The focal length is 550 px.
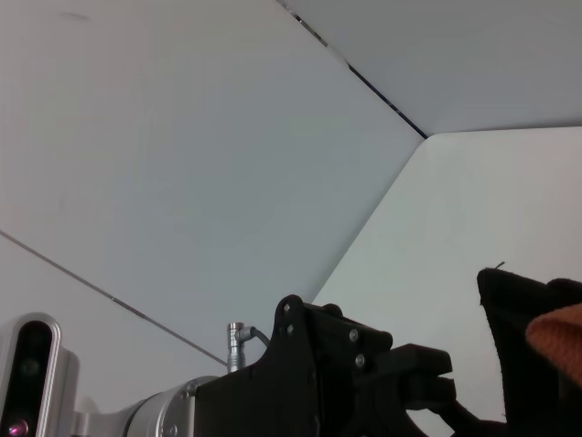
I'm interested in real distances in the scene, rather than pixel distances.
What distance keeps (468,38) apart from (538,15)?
8.5cm

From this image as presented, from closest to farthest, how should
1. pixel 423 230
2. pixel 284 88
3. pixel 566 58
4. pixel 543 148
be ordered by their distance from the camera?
pixel 566 58 < pixel 543 148 < pixel 423 230 < pixel 284 88

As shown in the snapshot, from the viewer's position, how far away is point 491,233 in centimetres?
53.1

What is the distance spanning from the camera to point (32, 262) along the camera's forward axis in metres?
0.629

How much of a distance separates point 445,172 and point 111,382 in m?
0.475

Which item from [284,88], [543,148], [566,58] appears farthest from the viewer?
[284,88]

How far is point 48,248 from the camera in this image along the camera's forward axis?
63.3 centimetres

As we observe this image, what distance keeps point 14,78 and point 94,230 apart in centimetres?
18.3

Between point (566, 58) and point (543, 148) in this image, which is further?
point (543, 148)

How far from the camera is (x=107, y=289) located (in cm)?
66.1

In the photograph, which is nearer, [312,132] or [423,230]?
[423,230]

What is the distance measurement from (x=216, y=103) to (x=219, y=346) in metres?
0.308

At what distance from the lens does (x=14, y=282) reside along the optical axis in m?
0.625

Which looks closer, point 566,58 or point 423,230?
point 566,58

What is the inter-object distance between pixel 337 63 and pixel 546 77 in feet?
0.946

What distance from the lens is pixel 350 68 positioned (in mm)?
734

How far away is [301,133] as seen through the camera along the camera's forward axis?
72.0 cm

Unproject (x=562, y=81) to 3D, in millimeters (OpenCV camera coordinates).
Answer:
(242, -123, 498)

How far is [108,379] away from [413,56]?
0.517 meters

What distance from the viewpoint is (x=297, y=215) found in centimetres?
72.9

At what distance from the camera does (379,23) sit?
1.958 feet

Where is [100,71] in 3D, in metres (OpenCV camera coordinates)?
(-0.214, -0.165, 0.629)

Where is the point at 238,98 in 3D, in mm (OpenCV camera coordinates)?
(-65, -148, 687)
